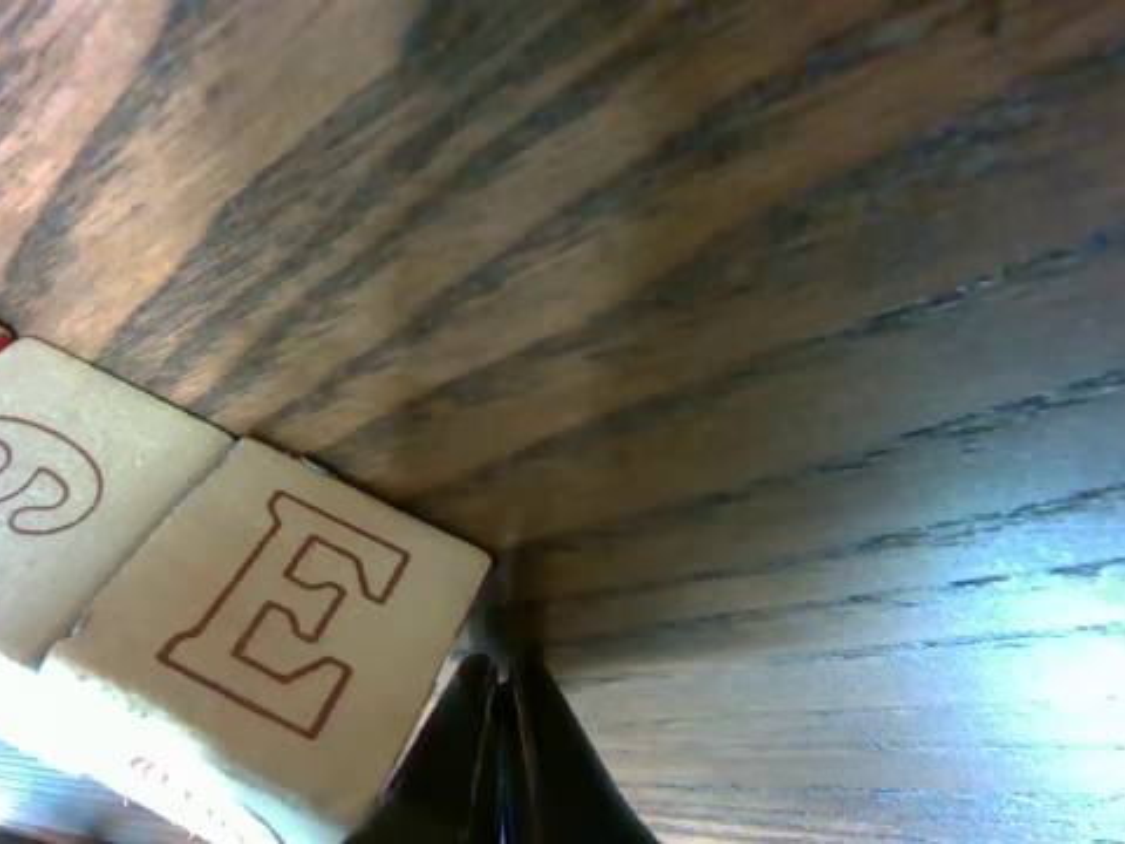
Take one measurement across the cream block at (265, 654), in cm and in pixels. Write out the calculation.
True size ≈ 2.9 cm
Opposite edges: (114, 579), (412, 728)
Apparent size = sqrt((412 - 114)^2 + (728 - 579)^2) = 333 px
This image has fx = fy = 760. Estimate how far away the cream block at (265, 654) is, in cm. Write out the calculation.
Depth = focal length * true size / apparent size = 760 * 2.9 / 333 = 6.6 cm
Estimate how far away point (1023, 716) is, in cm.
6.8
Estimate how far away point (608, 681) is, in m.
0.089
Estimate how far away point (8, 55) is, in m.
0.061
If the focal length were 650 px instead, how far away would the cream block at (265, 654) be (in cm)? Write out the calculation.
Depth = focal length * true size / apparent size = 650 * 2.9 / 333 = 5.7 cm
